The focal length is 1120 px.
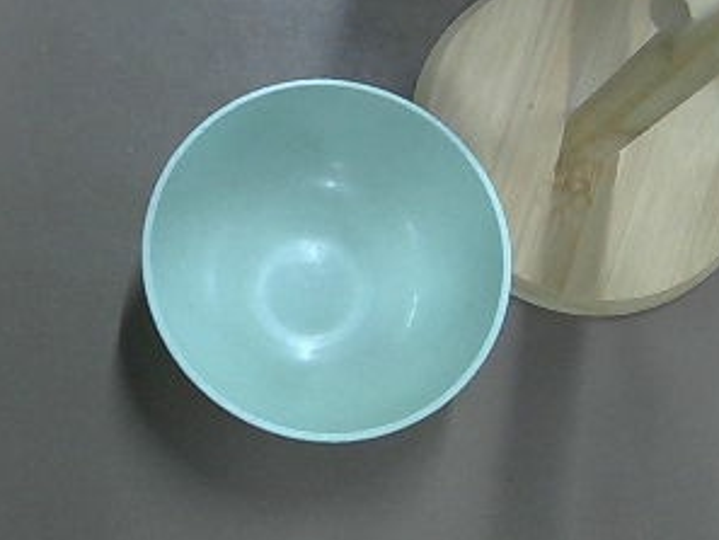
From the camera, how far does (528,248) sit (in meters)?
0.466

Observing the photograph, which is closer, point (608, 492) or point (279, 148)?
point (279, 148)

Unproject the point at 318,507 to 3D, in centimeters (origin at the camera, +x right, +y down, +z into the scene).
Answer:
(-1.6, 9.3, 44.1)

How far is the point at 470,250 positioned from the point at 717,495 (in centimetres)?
14.7

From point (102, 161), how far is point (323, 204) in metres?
0.094

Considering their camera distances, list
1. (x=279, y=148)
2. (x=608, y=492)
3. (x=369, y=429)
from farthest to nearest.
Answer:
1. (x=608, y=492)
2. (x=279, y=148)
3. (x=369, y=429)

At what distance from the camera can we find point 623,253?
18.58 inches

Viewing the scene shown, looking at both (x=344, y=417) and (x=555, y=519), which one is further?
(x=555, y=519)

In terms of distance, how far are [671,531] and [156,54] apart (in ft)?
0.941

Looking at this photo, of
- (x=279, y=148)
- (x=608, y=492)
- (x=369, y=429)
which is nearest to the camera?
(x=369, y=429)

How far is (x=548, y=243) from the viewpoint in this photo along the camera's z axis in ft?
1.534

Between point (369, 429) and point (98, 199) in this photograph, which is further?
point (98, 199)

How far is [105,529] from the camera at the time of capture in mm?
427

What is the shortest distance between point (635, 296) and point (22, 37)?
27.6 cm

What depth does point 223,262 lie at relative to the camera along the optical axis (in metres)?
0.436

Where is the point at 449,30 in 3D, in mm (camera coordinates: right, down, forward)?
(38, -103, 485)

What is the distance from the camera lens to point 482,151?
1.545 feet

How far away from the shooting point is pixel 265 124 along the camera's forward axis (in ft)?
1.387

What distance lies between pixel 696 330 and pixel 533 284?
0.241 ft

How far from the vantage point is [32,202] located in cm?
44.7

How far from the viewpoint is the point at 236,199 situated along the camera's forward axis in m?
0.434

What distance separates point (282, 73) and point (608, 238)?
152mm

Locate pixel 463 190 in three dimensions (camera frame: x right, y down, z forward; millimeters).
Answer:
(39, -30, 425)
